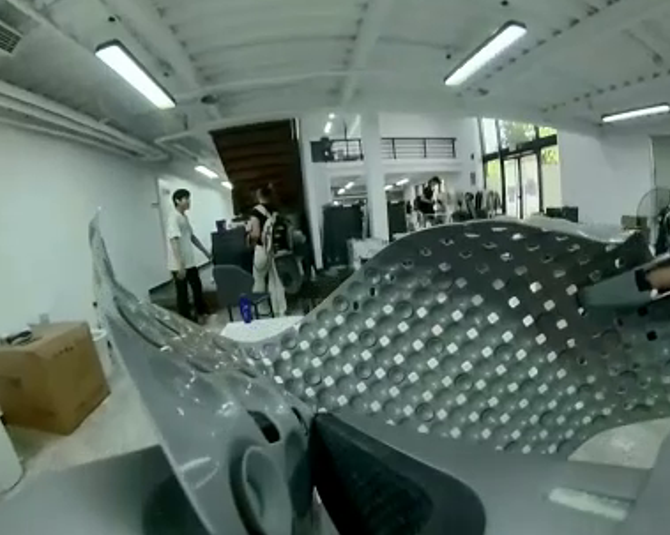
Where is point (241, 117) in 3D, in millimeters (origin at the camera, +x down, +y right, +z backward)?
(-1954, -1169, -3067)

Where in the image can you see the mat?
(504, 336)

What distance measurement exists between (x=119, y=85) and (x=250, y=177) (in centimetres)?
256.3

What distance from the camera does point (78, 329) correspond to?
1370mm

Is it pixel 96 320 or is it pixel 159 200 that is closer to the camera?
pixel 96 320

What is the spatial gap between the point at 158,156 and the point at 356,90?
9.890 ft

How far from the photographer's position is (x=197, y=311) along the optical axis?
10.278ft

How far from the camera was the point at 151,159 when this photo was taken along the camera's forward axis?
3.487m

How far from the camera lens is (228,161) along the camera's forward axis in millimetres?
4071

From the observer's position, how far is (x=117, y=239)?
2856mm

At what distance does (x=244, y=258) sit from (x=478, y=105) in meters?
4.059

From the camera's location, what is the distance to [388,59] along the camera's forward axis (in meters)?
2.488

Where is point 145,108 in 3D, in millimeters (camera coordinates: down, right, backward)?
(-1948, -2201, -2481)

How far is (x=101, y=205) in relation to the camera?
100.89 inches

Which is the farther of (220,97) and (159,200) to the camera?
(159,200)

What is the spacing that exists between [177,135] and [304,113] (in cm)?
171.6

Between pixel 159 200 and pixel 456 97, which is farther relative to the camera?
pixel 159 200

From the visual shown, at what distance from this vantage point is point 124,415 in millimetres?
1328
